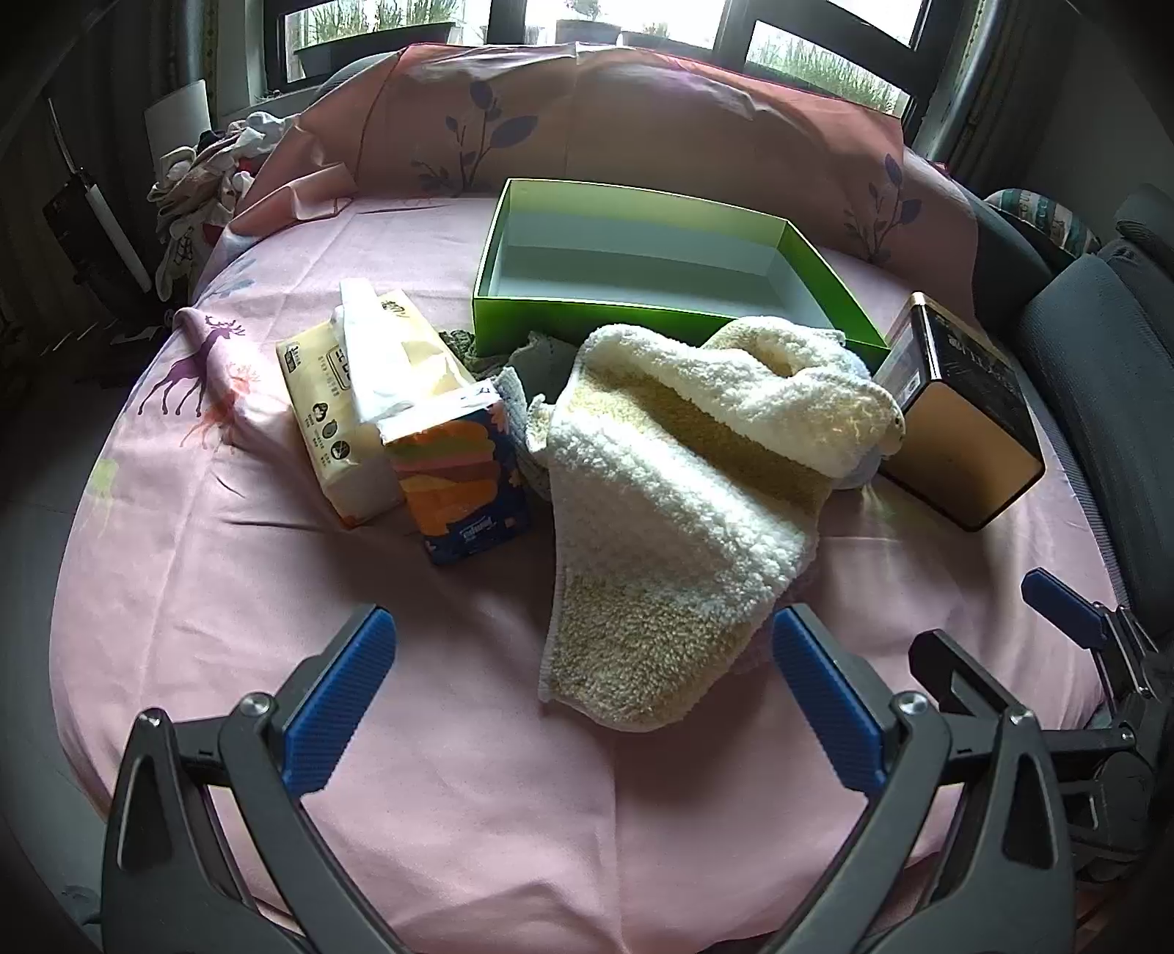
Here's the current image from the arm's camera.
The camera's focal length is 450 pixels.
Would the small colourful tissue pack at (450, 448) be narrow enough to fit between fingers spread 10 cm apart? (yes/no)
Answer:
yes
With the small colourful tissue pack as the fixed target, is the green box at (577, 260) moved down or up in the image?
Answer:
down
in terms of distance from the camera, is the small colourful tissue pack farther or closer than the green box at (577, 260)?
Answer:
closer
